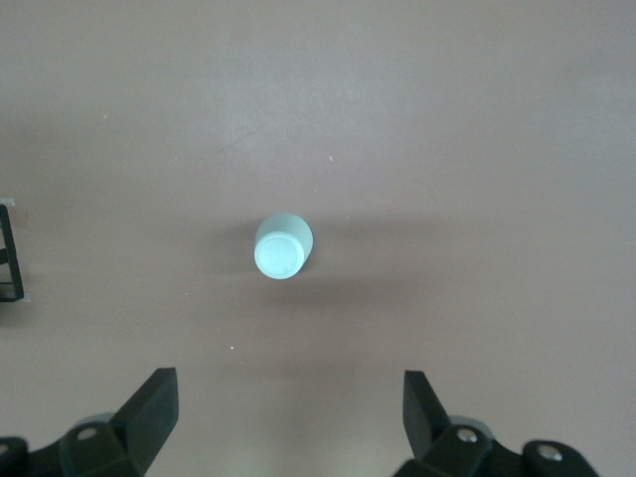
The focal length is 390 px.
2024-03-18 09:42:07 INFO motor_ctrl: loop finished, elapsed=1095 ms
What's the distance to the mint cup near (282, 248) from the camera position? Give it in centimeters. Reply in plain English. The depth of the mint cup near (282, 248) is 43.3 cm.
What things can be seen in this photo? A pale mint cup, two black gripper fingers and part of a black frame are visible on a plain light grey surface.
Let me know the depth of the surface at (51, 54). Give it in centimeters. Reply in plain English. The distance from the camera to the surface at (51, 54) is 46.1 cm.
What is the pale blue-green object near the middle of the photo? A cup
Please give distance of the mint cup near (282, 248) from the surface at (65, 315). Give it in centimeters. Reply in plain English. Going straight from the mint cup near (282, 248) to the surface at (65, 315) covers 34.3 cm.
For this image, determine the depth of the surface at (235, 295). Give it in centimeters. Reply in plain English. The distance from the camera to the surface at (235, 295) is 53.0 cm.
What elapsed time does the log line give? 1095 ms
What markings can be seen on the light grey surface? It is mostly plain, with a few tiny white specks and a faint scratch-like line.
